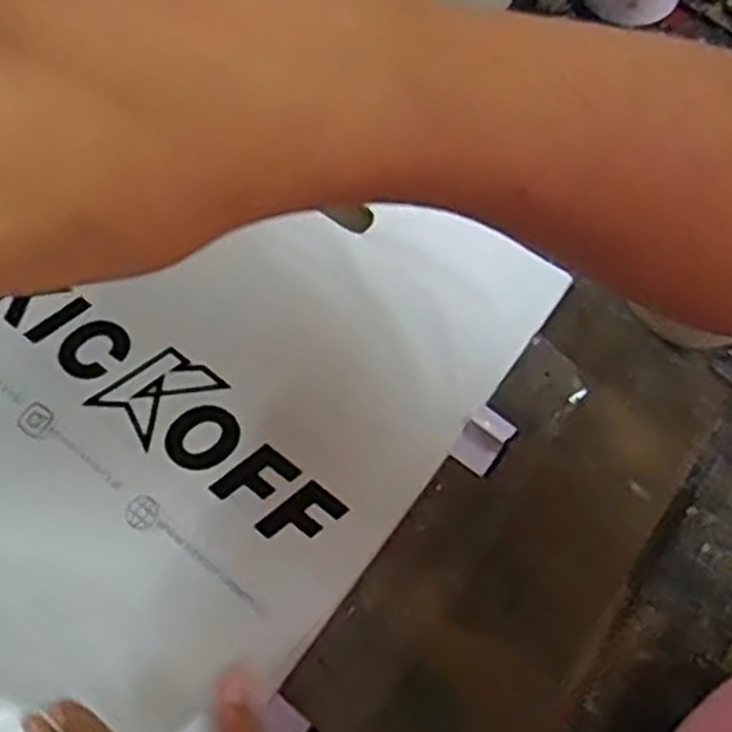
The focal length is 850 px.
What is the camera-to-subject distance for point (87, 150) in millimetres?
142

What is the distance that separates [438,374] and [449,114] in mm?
386

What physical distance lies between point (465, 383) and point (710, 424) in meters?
0.160

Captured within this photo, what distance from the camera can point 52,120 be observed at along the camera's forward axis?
5.47 inches

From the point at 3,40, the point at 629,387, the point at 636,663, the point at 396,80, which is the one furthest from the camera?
the point at 629,387

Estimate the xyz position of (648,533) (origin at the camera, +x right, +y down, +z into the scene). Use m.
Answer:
(0.173, 0.101, 0.533)

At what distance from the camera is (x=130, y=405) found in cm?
56.8

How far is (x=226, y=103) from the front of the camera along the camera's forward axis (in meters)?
0.149

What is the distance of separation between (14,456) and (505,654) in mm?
329

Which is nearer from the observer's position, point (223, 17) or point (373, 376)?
point (223, 17)

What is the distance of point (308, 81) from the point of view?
0.155m

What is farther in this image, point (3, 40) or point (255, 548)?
point (255, 548)

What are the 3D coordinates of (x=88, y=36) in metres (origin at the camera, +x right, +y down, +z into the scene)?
(-0.047, -0.056, 0.139)

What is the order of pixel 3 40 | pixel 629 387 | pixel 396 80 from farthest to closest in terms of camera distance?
pixel 629 387 > pixel 396 80 > pixel 3 40

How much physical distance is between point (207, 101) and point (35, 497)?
0.454 m

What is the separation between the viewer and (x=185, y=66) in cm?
14.5

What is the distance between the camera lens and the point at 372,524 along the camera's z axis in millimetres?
538

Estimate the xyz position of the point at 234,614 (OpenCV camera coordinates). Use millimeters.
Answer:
(-78, 146, 527)

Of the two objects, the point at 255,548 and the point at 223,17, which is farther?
the point at 255,548

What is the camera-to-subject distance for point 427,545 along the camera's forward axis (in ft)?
1.768

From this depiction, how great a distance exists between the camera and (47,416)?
566 mm

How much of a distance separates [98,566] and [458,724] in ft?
0.754

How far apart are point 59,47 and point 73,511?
1.471 feet
